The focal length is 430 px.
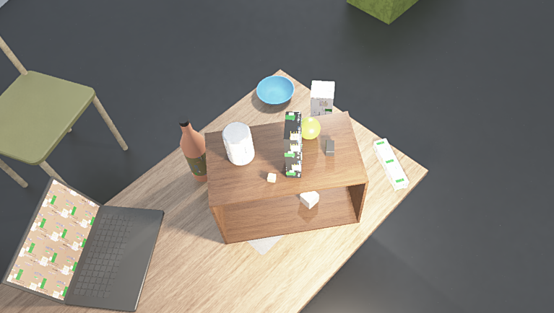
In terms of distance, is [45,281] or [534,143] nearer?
[45,281]

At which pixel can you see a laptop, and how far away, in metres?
[84, 251], 1.366 metres

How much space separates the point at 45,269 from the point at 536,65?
2.673 meters

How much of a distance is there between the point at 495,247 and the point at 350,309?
2.375 ft

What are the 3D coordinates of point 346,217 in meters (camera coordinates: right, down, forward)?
(0.222, 0.195, 1.376)

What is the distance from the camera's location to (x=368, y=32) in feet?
9.070

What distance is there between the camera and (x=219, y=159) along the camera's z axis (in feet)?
4.001

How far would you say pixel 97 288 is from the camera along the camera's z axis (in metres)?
1.298

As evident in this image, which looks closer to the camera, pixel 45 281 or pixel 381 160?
pixel 45 281

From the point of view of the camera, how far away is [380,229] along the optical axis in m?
2.023

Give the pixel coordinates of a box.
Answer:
(390,164)

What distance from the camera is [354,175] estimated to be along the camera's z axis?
116.2 centimetres

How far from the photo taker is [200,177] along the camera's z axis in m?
1.464

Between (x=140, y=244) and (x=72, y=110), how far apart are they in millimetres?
889

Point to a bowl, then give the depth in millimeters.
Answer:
(275, 90), 1695 millimeters

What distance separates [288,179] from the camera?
1169 millimetres

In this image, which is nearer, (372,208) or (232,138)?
(232,138)

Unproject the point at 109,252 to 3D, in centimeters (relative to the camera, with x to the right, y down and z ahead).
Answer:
(-52.3, 29.9, 135.9)

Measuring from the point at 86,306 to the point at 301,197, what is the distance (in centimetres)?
71.5

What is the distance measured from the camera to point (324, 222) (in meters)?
1.371
